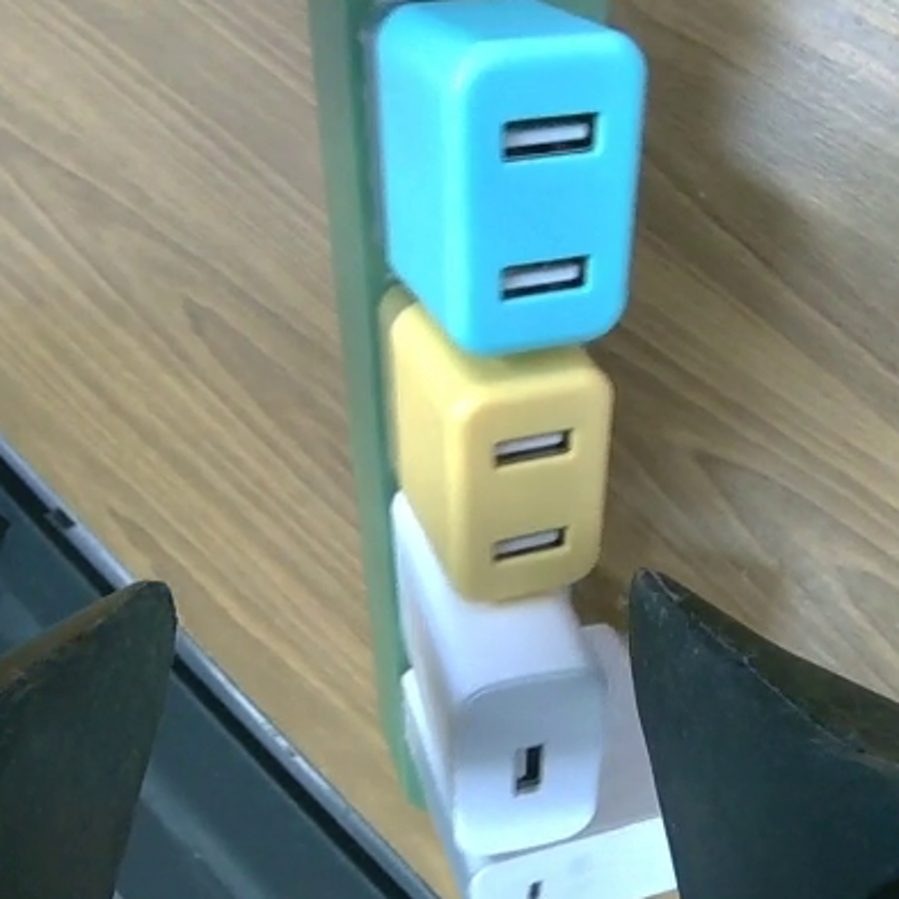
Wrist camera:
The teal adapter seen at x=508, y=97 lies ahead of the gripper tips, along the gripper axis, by 19 millimeters.
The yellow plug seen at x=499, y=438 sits 38 millimeters from the gripper's fingertips.
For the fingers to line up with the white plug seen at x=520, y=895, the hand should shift 22 millimeters right.
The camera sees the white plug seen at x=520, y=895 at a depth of 171 millimeters.
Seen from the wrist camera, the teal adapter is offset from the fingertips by 14 millimeters right.
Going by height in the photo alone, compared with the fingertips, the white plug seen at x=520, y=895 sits lower.
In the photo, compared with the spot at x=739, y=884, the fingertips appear higher.
